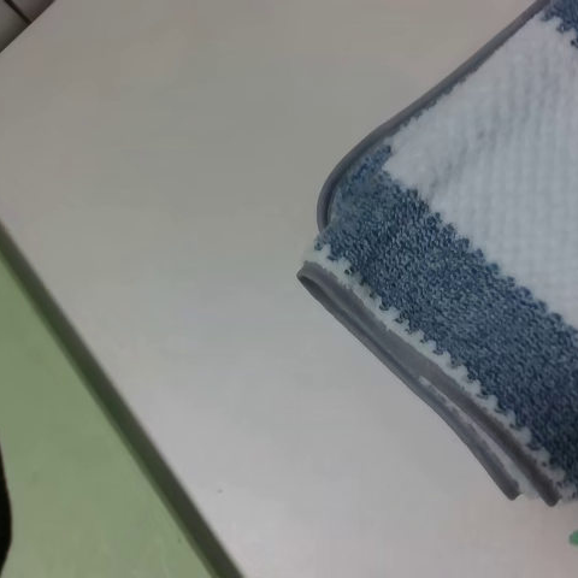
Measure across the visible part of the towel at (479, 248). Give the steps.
True size: about 18.7 cm
Opposite edges: (479, 52), (479, 460)
Size in pixels = 460 - 52 = 408 px
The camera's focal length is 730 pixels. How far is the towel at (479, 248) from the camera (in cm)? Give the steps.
Depth = focal length * true size / size in pixels = 730 * 18.7 / 408 = 33.5 cm
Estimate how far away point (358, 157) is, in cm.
35.4
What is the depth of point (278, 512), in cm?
33.8
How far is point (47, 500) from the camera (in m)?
0.372
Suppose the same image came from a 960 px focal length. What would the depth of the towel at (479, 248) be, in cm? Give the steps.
Depth = focal length * true size / size in pixels = 960 * 18.7 / 408 = 44.0 cm
